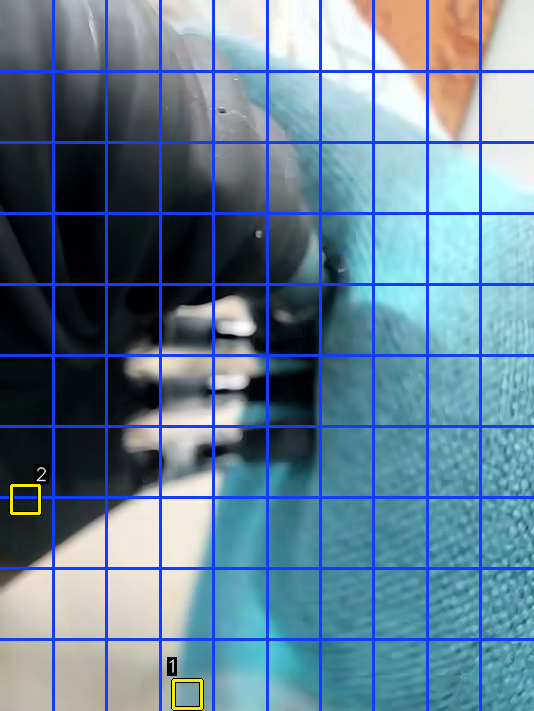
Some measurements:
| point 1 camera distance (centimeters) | 11.3 |
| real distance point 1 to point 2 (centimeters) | 9.7 |
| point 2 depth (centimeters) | 6.8 |
